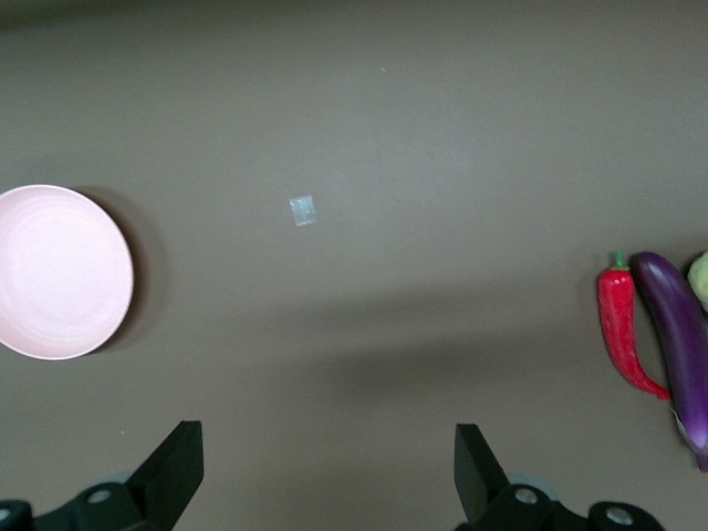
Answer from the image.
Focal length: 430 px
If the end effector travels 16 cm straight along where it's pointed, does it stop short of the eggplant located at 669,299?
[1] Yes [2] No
1
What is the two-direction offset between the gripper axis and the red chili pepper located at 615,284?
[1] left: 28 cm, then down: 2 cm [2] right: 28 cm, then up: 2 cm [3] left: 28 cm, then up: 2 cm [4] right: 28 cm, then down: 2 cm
2
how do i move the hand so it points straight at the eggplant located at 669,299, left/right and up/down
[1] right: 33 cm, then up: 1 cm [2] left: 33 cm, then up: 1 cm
1
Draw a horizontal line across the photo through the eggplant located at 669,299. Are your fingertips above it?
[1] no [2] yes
1
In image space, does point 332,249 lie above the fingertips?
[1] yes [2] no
1
